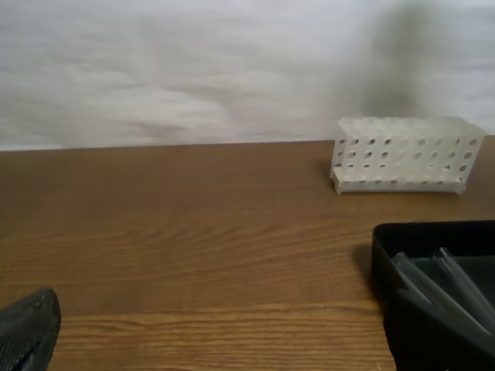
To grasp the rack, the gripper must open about 10.4 centimeters.
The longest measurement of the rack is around 18.8 centimeters.
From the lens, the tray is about 34.8 centimeters away.
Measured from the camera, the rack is 45.8 centimeters away.
